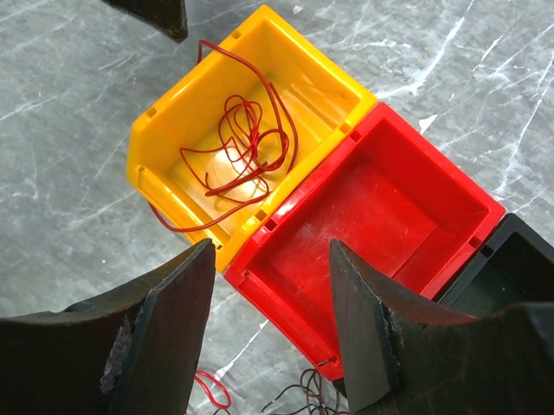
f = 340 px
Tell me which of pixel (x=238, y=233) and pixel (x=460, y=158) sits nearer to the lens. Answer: Closer: pixel (x=238, y=233)
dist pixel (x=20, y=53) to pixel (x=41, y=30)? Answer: Roughly 3 centimeters.
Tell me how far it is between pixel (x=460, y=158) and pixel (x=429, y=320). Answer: That's roughly 30 centimeters.
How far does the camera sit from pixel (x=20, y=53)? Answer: It's 35 centimeters away.
